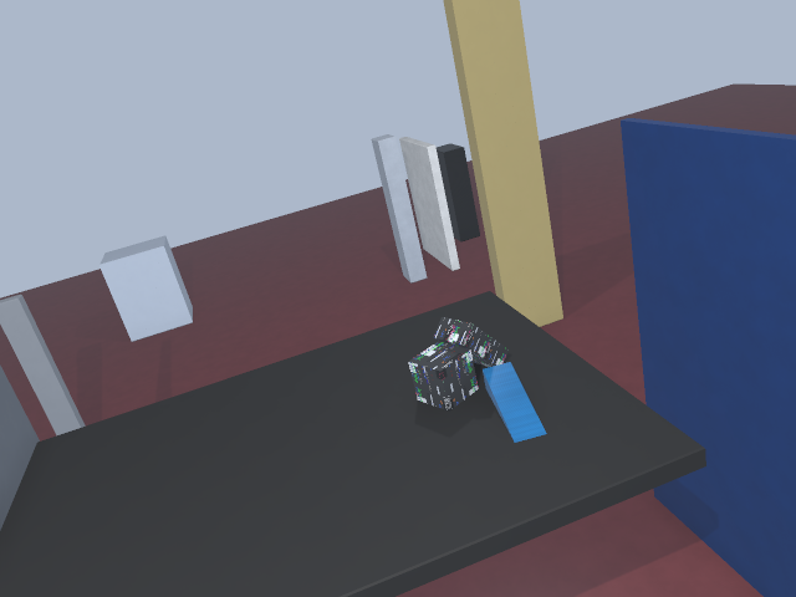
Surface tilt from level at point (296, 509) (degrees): 0
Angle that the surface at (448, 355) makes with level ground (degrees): 1
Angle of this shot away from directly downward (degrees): 68
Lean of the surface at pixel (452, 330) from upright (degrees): 50
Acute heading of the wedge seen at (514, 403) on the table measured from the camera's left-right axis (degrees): 82
